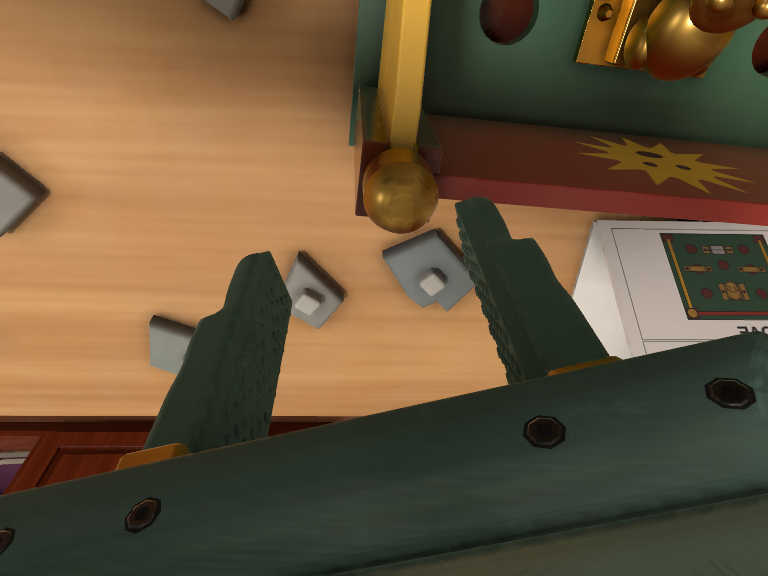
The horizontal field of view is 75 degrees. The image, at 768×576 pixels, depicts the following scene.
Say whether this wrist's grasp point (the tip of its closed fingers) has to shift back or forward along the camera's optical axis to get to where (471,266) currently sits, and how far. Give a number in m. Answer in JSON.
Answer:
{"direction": "back", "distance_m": 0.023}

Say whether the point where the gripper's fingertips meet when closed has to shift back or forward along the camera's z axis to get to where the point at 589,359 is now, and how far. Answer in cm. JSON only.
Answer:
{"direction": "back", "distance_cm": 7.0}

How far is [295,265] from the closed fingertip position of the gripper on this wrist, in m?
0.221

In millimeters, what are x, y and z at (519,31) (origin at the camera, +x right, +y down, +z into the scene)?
(79, -149, 292)

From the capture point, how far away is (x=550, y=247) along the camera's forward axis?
1.263 ft

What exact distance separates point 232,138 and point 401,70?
18.5 centimetres

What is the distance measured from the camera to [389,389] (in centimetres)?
45.6

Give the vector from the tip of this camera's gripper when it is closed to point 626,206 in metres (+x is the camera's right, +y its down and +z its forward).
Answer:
(0.103, -0.023, 0.053)

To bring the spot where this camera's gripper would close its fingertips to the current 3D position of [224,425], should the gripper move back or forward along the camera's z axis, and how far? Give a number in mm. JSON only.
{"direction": "back", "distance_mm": 57}

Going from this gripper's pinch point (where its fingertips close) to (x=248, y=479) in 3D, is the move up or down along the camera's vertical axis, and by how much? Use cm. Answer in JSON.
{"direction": "down", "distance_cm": 3.4}

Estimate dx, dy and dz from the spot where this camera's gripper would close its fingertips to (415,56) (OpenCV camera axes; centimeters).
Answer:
(1.5, -7.1, 2.3)

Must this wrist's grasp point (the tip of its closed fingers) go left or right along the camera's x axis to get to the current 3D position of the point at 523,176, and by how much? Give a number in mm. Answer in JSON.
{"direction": "right", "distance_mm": 61}

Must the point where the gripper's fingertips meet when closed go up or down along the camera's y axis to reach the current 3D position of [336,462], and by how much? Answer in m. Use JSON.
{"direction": "down", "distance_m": 0.032}

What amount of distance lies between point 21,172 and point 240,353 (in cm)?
31.4

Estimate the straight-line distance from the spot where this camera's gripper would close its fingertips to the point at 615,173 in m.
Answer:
0.133

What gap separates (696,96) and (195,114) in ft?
0.969

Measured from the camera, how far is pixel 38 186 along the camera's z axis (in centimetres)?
33.5

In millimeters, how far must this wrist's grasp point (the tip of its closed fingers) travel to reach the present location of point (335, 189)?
209

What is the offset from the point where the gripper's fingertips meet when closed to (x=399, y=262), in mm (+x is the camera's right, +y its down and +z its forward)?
(16, -8, 214)

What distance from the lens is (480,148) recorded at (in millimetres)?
231
